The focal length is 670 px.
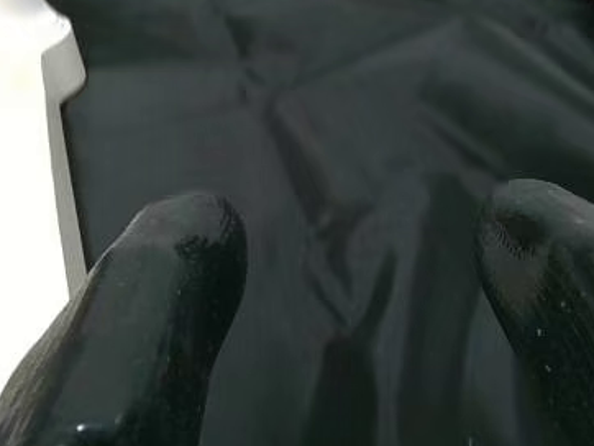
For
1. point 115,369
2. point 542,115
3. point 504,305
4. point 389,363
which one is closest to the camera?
point 115,369

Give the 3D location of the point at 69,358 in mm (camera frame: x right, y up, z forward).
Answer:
(-21, -12, 64)

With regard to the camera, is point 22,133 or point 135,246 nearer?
point 135,246

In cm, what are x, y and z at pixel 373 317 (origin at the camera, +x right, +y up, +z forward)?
(2.7, -3.3, 24.0)

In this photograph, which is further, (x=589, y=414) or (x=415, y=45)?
(x=415, y=45)

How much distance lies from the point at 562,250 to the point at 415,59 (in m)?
0.31

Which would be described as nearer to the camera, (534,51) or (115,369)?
(115,369)

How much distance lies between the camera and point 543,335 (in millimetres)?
80

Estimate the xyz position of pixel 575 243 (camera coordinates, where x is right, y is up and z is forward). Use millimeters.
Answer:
(31, -2, 75)

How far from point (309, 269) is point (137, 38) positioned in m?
0.24

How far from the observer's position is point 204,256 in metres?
0.08

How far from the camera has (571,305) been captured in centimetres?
7.2

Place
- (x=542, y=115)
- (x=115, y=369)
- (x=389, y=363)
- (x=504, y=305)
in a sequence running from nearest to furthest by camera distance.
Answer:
1. (x=115, y=369)
2. (x=504, y=305)
3. (x=389, y=363)
4. (x=542, y=115)

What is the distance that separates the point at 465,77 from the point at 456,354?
0.17m

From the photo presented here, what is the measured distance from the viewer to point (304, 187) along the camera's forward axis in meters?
0.29

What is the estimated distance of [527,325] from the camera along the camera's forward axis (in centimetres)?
8.5

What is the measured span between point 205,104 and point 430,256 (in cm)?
16.0

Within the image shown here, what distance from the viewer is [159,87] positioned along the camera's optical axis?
0.37m

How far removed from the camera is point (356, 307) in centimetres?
24.3

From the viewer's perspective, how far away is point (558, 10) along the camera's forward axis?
15.44 inches

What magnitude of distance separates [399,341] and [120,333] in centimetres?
17.7

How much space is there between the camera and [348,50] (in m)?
0.38
